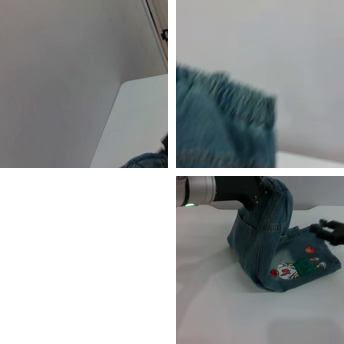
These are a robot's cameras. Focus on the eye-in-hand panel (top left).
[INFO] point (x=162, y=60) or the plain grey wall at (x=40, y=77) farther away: Point (x=162, y=60)
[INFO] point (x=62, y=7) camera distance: 563 millimetres
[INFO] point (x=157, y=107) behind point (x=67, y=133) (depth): 116 millimetres
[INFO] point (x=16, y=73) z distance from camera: 405 millimetres
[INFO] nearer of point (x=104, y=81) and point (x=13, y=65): Point (x=13, y=65)
